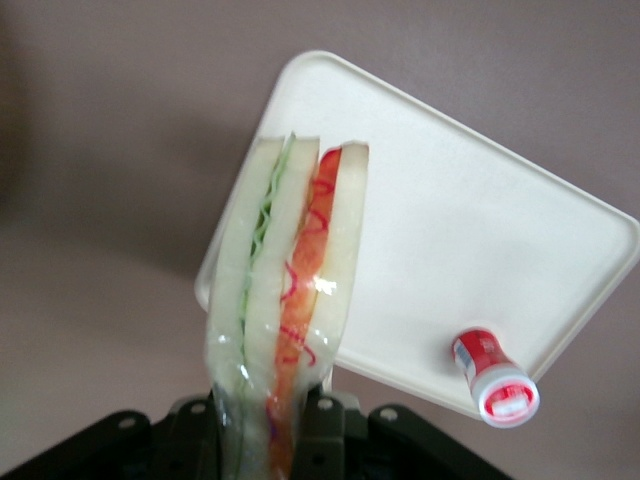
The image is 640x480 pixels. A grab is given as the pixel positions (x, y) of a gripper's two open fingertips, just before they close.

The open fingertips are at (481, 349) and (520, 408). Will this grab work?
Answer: Yes

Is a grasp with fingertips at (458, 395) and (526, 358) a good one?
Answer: Yes

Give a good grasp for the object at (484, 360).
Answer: [[460, 400], [532, 364]]

